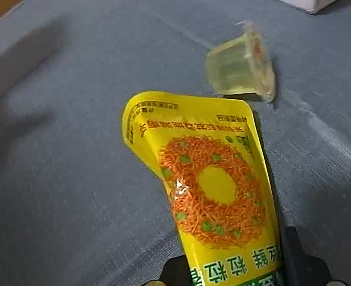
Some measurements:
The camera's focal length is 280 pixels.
distance from the yellow snack packet near <212, 187> to the cup near <241, 66> (m)? Reply in plain English. Straight line: 0.075 m.
Find the distance between the cup near <241, 66> and the camera. (in m) Reply in plain English. Estimated at 0.144 m.
Measure the straight-line distance from point <138, 91> to point <64, 283>. (in m) Reply in plain English. Best guess: 0.133 m.
Can you see whether the yellow snack packet near <212, 187> or point <283, 159> is farther from the camera? Reply in plain English. Point <283, 159>, it's more distant.
Please determine how far apart point <283, 159> and point <23, 118> are. (in m) Reply in plain English. The distance is about 0.203 m.
